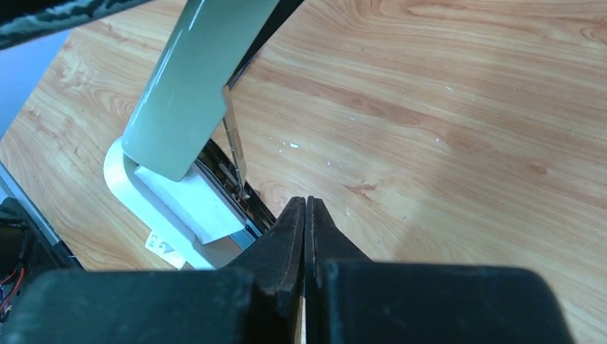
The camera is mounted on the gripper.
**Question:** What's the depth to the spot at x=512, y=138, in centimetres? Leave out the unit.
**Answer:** 23.0

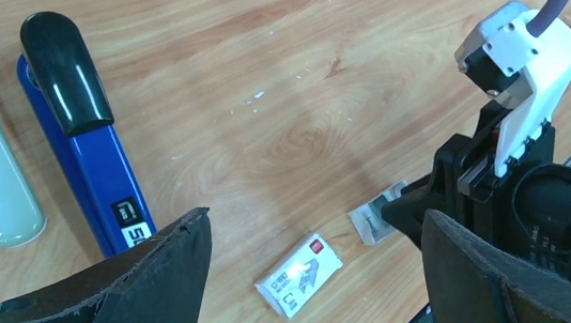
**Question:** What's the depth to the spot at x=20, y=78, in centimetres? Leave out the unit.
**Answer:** 28.2

